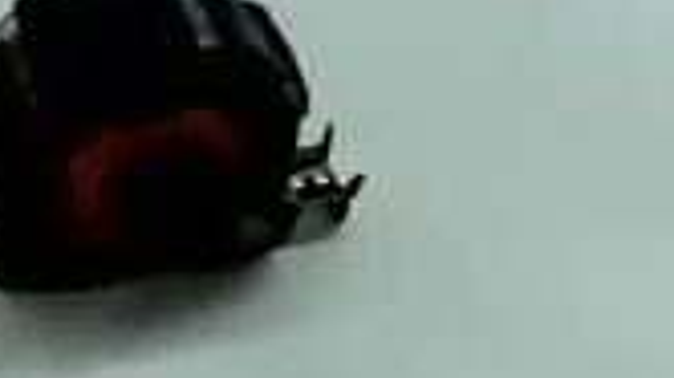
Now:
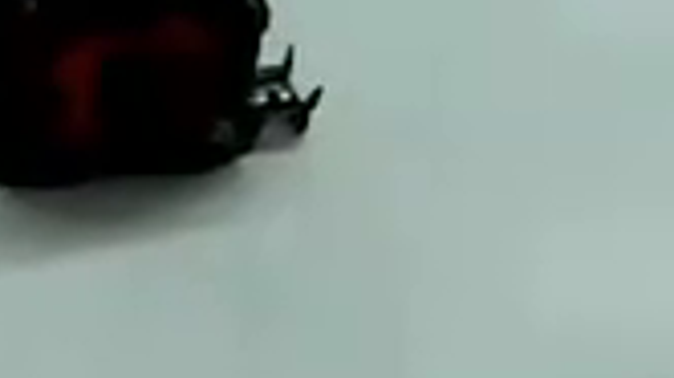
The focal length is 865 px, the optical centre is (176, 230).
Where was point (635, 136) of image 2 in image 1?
out of view
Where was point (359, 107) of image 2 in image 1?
[396, 184]
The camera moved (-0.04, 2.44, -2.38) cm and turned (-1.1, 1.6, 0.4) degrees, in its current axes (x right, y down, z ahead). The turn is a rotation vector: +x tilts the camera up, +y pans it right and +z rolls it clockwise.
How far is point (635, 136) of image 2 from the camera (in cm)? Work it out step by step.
Same point in image 1: out of view, so can't triangulate
Depth by eye ≈ 36.2 cm
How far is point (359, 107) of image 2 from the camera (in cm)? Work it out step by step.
Same point in image 1: (396, 184)
Lens distortion: small
Without the rotation = (396, 184) rotated by (1.1, -1.6, -0.4) degrees = (370, 166)
Disparity in y = 166 - 107 = 59 px
Pixels from centre = 166 - 230 = -64 px
Depth = (focal length * move down - pixels from centre * move ahead) / disparity = (865 * 2.44 - (-64) * (-2.38)) / 59 = (2110.6 - 152.32) / 59 = 1958.28 / 59 = 33.2 cm
